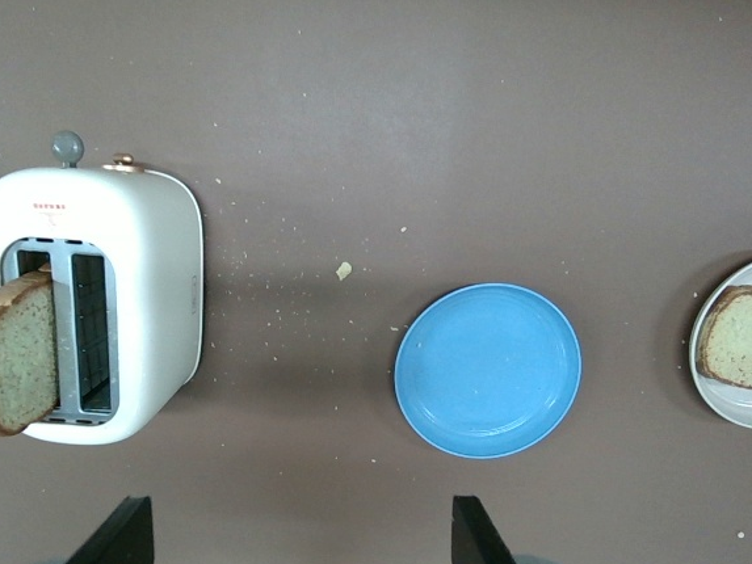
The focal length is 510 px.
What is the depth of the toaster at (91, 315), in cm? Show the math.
Actual size ≈ 21.7 cm
Opposite edges: (91, 168), (91, 443)
Size in pixels = 443 - 168 = 275 px
Depth = focal length · actual size / size in pixels = 510 · 21.7 / 275 = 40.2 cm
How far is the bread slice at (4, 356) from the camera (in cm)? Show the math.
Actual size ≈ 10.3 cm
Opposite edges: (0, 288), (10, 434)
Size in pixels = √((10 - 0)² + (434 - 288)²) = 146 px
Depth = focal length · actual size / size in pixels = 510 · 10.3 / 146 = 36.0 cm
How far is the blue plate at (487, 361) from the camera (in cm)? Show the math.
Actual size ≈ 19.7 cm
Opposite edges: (422, 436), (553, 305)
Size in pixels = √((553 - 422)² + (436 - 305)²) = 185 px
Depth = focal length · actual size / size in pixels = 510 · 19.7 / 185 = 54.3 cm
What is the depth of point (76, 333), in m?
0.40
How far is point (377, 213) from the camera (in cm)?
52.2
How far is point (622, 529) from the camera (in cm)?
60.8
